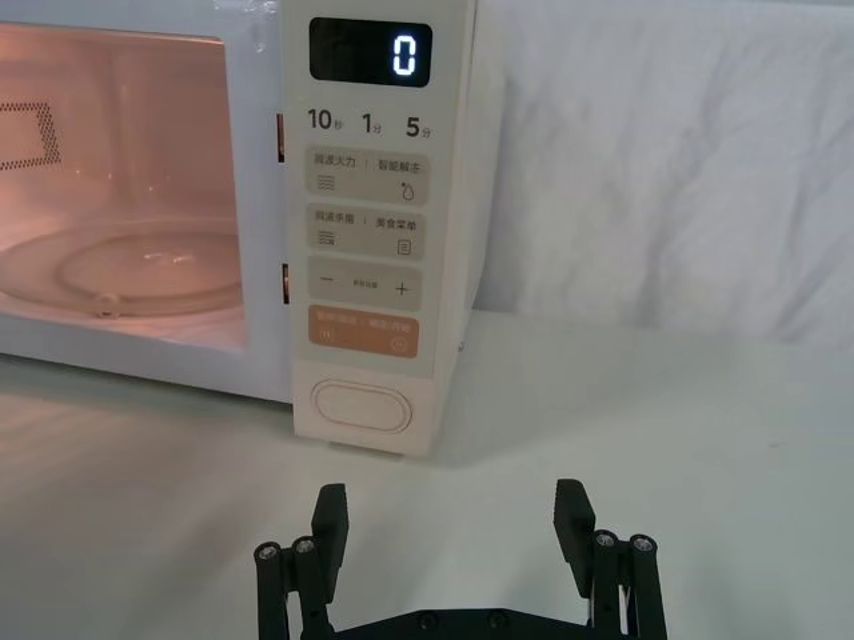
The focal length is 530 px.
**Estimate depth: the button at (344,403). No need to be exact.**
29 centimetres

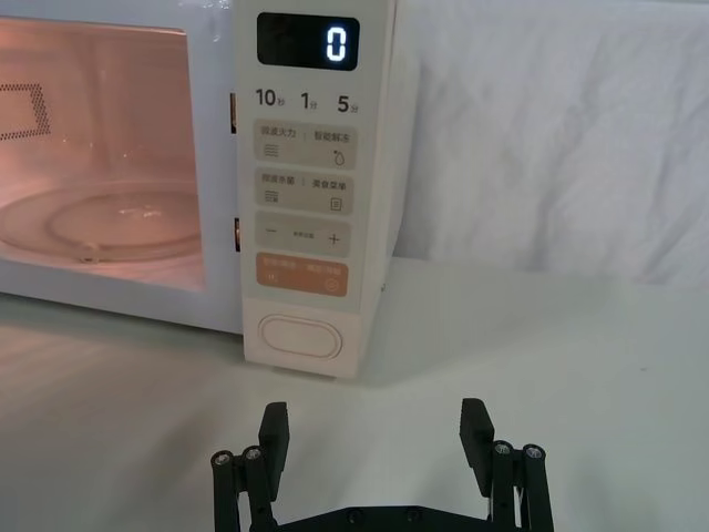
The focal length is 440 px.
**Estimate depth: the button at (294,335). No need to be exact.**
29 centimetres

